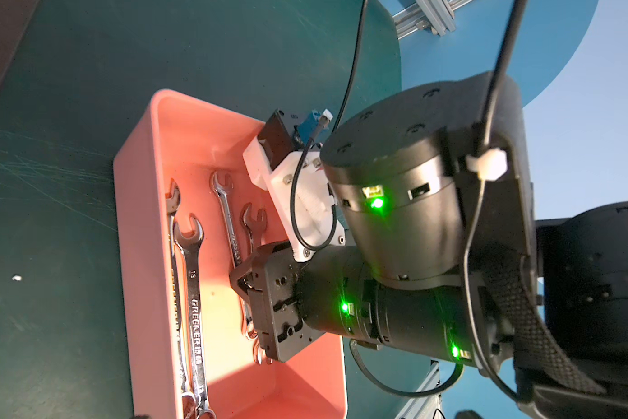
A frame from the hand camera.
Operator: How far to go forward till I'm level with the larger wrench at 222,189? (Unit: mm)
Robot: Approx. 200mm.
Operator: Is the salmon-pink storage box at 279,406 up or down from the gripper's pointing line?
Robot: Move down.
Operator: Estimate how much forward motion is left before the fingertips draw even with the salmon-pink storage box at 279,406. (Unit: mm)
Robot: 126mm along the approach axis.
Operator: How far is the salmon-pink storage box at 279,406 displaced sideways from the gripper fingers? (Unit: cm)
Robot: That's 2.6cm to the left.
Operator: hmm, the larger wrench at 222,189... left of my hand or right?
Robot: Left!
